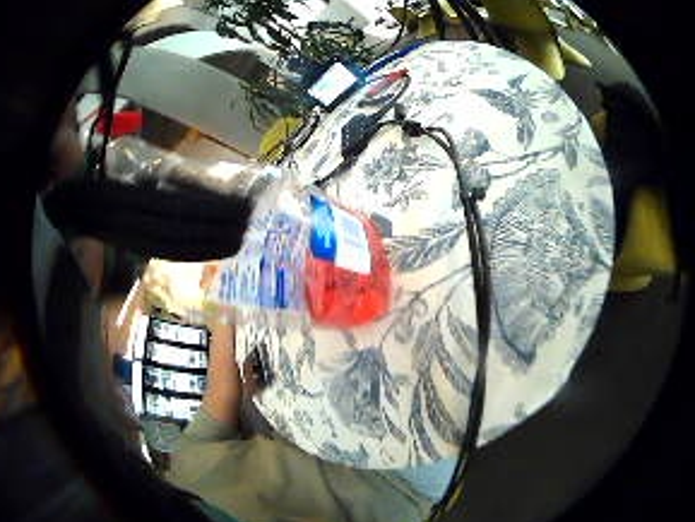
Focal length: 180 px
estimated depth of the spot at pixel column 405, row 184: 16.2 cm
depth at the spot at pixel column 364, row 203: 19.5 cm
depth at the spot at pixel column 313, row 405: 17.0 cm
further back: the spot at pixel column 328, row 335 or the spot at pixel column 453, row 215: the spot at pixel column 328, row 335
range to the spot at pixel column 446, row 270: 11.8 cm
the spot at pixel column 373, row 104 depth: 25.0 cm
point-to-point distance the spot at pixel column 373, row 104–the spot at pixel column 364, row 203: 21.8 cm
